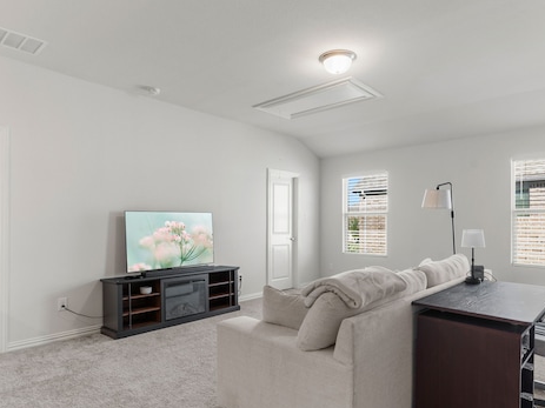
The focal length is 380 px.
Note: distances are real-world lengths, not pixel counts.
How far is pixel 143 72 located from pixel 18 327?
107 inches

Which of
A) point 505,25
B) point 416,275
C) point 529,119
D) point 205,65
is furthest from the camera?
point 529,119

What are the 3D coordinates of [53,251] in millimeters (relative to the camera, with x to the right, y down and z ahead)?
(-2195, 478, 3809)

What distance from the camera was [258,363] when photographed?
2.04m

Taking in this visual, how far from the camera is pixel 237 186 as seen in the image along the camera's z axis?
5.57 metres

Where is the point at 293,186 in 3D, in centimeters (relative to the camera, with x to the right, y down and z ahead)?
(38, -30, 668)

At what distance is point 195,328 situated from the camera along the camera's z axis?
13.7 feet

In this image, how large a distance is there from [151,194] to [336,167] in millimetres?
3569

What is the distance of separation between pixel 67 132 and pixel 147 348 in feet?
7.67

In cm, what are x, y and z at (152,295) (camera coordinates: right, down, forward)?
(-134, 103, 421)

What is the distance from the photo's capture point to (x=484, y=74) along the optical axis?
3730 mm

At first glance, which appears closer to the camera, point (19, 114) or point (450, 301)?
point (450, 301)

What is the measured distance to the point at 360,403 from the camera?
5.49ft

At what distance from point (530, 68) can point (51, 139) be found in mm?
4676

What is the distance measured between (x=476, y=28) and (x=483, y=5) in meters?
0.33

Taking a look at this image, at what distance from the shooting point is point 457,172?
548 centimetres

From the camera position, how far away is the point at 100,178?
164 inches

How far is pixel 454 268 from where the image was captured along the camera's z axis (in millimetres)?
2973

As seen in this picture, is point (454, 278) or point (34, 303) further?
point (34, 303)

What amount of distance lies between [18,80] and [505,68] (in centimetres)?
457

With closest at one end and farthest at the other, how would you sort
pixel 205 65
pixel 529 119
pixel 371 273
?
pixel 371 273
pixel 205 65
pixel 529 119

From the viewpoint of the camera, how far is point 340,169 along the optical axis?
688cm
